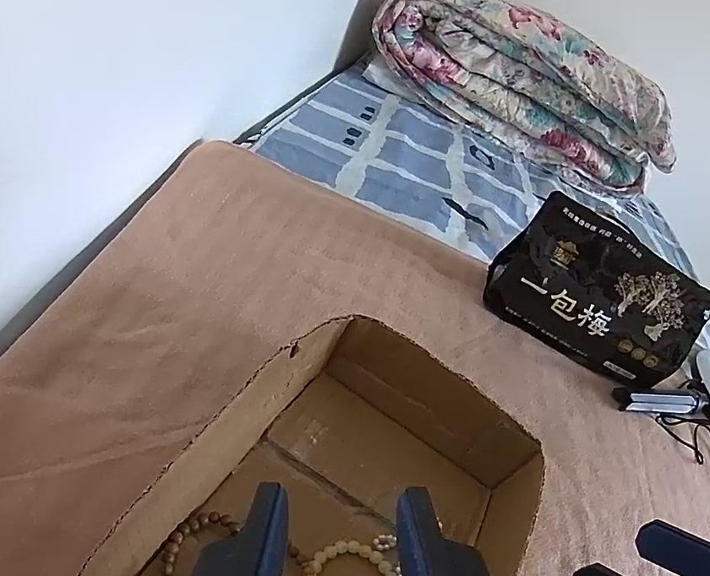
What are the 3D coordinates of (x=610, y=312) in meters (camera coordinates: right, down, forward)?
(0.269, 0.019, 0.504)

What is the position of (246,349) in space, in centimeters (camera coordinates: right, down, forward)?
(-7.9, 4.4, 37.2)

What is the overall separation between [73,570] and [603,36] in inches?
67.08

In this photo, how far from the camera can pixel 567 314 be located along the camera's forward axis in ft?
1.675

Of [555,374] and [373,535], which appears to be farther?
[555,374]

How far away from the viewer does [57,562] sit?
0.683ft

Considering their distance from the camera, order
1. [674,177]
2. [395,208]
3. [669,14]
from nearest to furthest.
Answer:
[395,208] < [669,14] < [674,177]

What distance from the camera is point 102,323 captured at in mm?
337

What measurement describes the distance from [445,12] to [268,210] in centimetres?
72.4

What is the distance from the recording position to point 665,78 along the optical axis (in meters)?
1.337

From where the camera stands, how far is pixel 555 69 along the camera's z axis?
0.988 metres

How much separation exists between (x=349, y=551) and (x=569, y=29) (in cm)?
115.2

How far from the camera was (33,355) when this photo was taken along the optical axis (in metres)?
0.292

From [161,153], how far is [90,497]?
33.5 cm

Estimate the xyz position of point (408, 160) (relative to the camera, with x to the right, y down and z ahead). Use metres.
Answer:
(0.086, -0.207, 0.819)

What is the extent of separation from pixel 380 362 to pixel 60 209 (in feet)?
0.849

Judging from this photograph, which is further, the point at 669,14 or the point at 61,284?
the point at 669,14

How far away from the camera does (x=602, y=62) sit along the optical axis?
0.974 m

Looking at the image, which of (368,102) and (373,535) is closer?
(373,535)

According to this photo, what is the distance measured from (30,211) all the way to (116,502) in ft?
0.651

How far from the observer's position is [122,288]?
0.368 m

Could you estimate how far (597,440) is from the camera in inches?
17.86

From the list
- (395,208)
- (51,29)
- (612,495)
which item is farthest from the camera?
(395,208)
